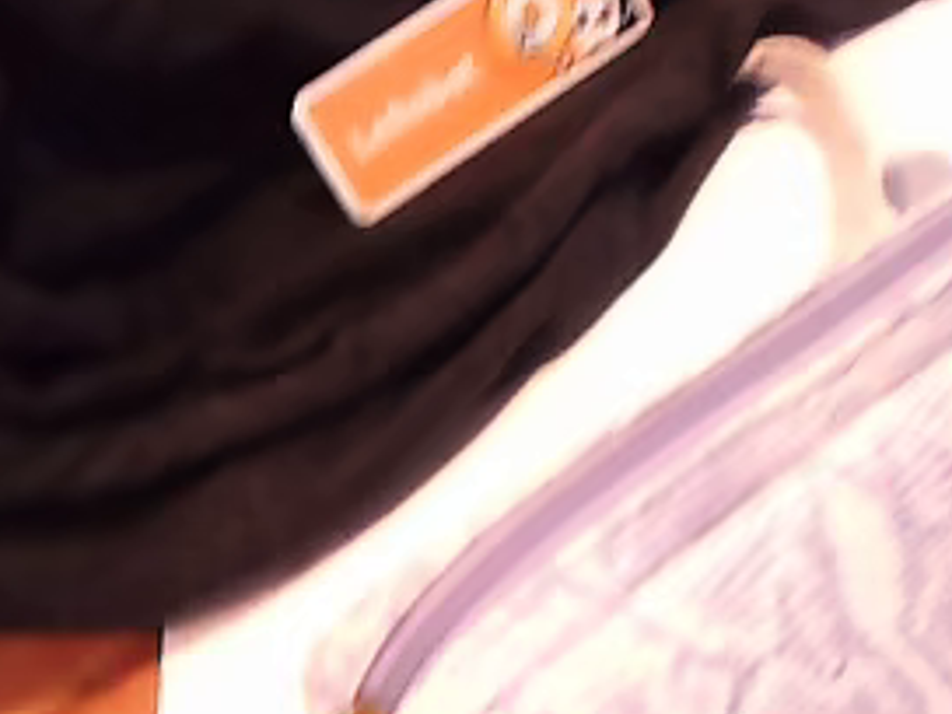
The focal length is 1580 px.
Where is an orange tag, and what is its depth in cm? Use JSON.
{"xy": [414, 103], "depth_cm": 40.4}
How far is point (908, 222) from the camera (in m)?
0.238
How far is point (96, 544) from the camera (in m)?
0.329
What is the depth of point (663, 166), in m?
0.381
